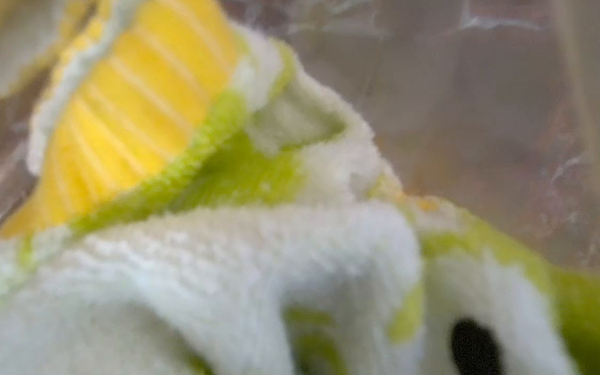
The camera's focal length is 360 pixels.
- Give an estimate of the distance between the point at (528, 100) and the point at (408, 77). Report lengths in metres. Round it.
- Roughly 0.05 metres.
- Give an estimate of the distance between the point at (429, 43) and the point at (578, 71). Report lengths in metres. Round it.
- Roughly 0.06 metres.
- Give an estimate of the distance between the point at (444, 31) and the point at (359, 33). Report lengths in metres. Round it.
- Roughly 0.03 metres.
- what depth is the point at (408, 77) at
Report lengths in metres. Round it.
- Approximately 0.11 metres.
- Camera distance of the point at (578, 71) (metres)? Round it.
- Its depth is about 0.14 metres.
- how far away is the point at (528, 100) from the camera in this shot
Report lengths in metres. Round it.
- The depth is 0.14 metres.
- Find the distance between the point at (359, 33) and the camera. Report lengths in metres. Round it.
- 0.10 metres or so.
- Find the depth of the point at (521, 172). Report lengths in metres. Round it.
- Estimated at 0.15 metres.
